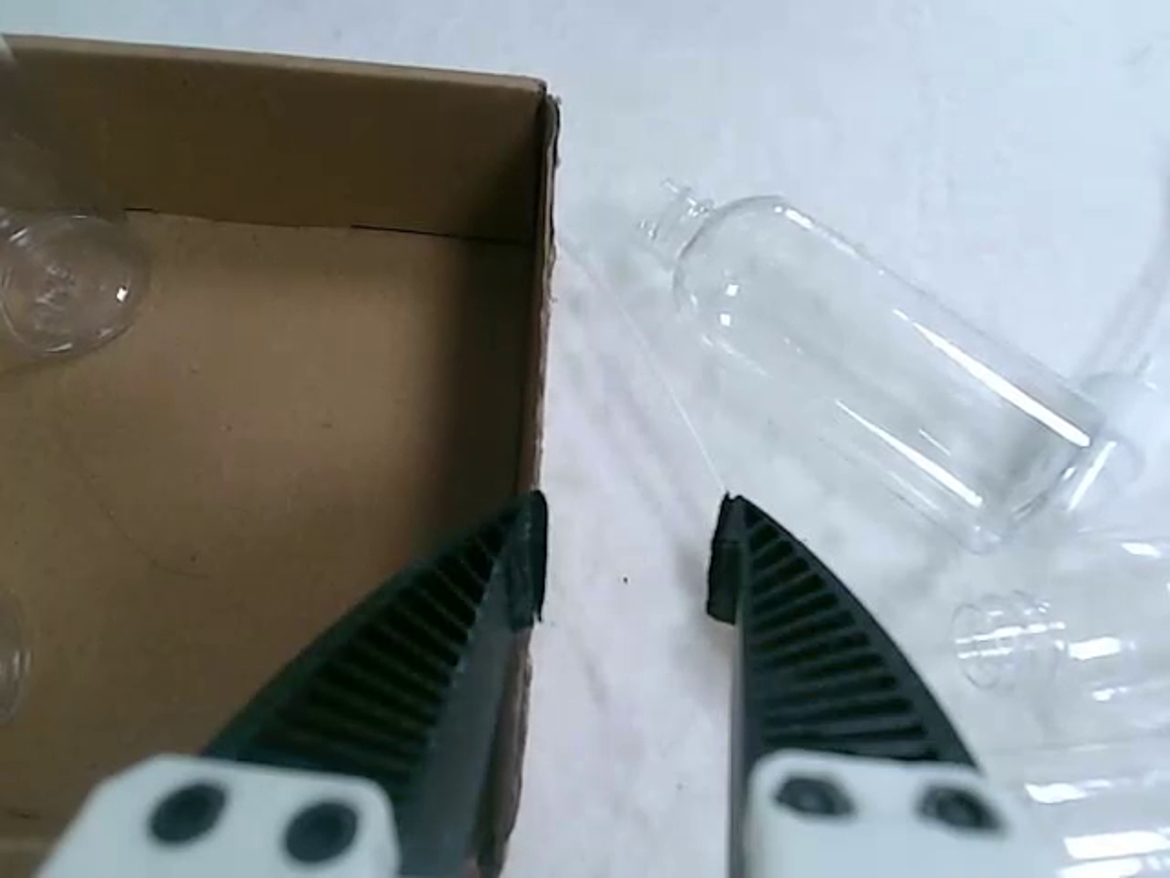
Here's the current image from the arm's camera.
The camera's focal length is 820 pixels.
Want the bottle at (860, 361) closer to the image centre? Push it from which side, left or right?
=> right
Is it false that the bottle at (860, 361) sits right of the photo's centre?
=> no
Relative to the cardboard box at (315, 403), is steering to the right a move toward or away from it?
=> away from
